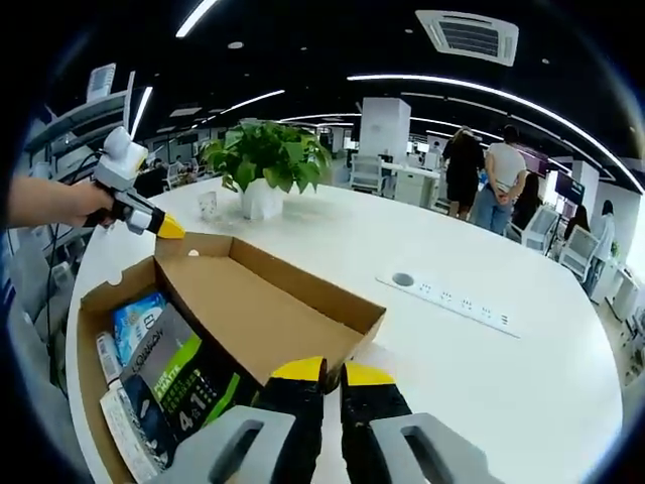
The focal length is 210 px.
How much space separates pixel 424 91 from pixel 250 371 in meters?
5.570

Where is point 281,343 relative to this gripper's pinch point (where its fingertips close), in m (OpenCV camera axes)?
(-0.055, 0.017, 0.044)

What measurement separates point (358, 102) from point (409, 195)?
3.811m

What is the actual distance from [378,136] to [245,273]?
5.523 metres

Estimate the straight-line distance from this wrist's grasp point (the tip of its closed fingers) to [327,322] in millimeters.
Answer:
128

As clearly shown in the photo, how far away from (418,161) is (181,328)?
5.550 meters

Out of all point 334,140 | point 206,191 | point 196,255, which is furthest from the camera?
point 334,140

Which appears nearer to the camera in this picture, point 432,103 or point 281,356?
point 281,356

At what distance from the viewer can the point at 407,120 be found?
15.182 ft

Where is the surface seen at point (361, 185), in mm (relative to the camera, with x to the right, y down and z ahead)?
(457, -1147, 3106)

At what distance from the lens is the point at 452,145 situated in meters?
1.999

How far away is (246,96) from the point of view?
153.90 inches

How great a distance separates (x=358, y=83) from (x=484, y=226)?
13.786 ft

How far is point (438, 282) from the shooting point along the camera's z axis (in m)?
0.376

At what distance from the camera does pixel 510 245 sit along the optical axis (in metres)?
0.592

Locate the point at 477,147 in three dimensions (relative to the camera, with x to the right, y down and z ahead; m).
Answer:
(1.682, -1.297, 1.782)

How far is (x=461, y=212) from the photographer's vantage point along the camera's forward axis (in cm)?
227.2

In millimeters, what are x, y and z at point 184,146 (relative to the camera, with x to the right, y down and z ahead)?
(-4326, -3345, 4521)

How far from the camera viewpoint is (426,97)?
11.990 feet

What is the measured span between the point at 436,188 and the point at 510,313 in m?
2.943

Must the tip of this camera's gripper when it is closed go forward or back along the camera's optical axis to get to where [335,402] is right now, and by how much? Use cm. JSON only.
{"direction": "forward", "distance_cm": 5.4}

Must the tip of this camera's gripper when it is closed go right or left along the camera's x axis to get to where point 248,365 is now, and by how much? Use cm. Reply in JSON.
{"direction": "left", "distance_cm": 6.9}

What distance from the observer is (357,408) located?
6.2 centimetres

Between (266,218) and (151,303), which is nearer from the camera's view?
(151,303)

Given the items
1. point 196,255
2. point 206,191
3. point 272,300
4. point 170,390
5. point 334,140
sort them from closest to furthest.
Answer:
1. point 170,390
2. point 272,300
3. point 196,255
4. point 206,191
5. point 334,140

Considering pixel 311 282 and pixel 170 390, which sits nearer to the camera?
pixel 170 390

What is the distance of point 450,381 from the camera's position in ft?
0.640
